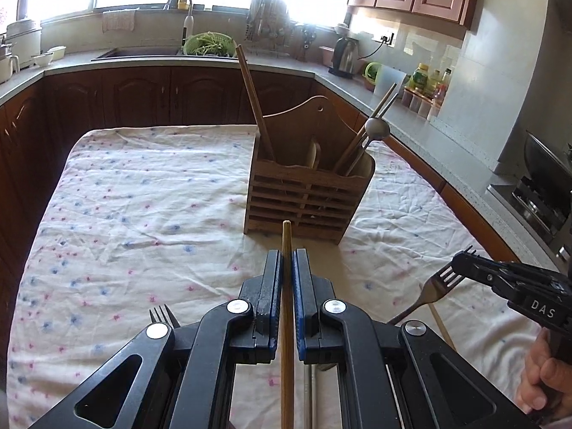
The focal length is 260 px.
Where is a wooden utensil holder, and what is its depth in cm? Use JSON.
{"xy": [321, 201], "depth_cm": 32.9}
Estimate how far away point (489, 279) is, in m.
0.149
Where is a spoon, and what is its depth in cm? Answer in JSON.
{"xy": [377, 129], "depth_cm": 32.2}
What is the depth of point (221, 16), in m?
1.386
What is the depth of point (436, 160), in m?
0.626
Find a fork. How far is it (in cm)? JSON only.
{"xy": [443, 279], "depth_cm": 19.0}
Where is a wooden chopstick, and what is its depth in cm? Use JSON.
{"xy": [264, 138], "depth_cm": 29.5}
